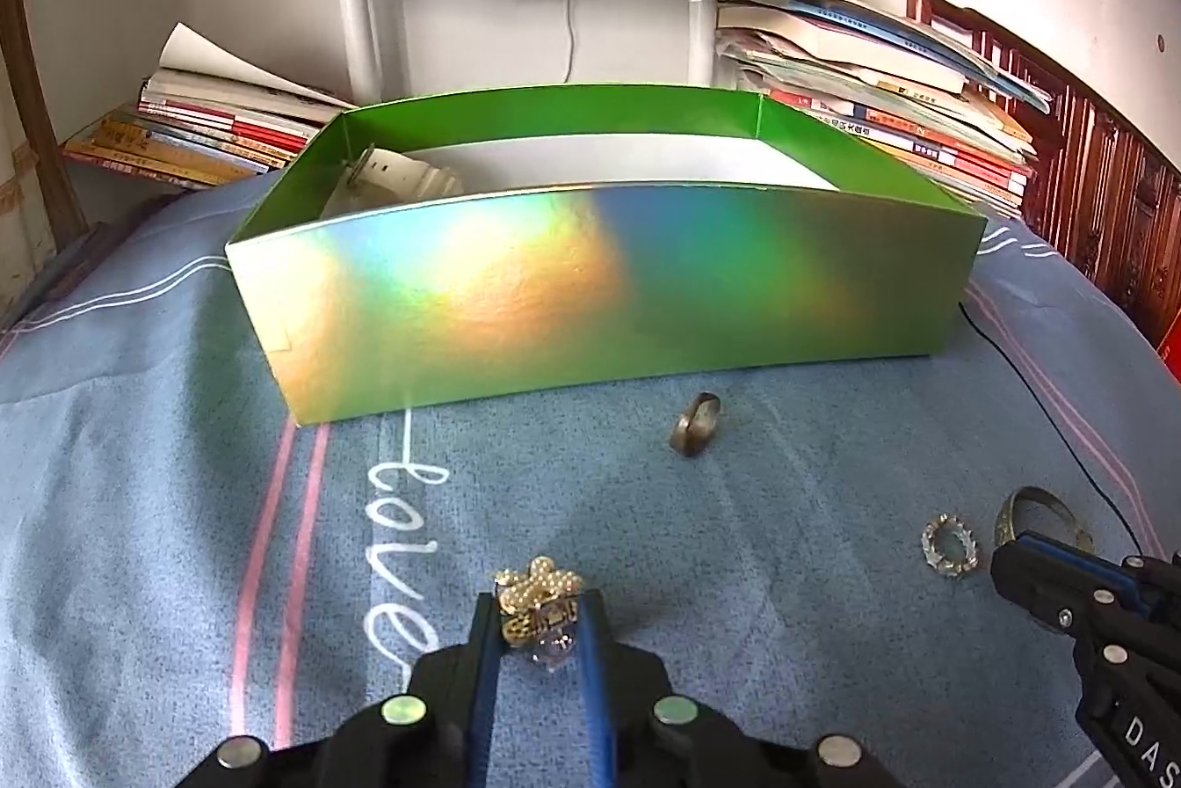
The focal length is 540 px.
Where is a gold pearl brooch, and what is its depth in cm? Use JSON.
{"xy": [539, 594], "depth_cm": 12.1}
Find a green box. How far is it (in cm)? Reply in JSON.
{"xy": [606, 300], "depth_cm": 15.7}
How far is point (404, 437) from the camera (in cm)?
17.5
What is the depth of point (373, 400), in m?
0.173
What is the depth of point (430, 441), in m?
0.172
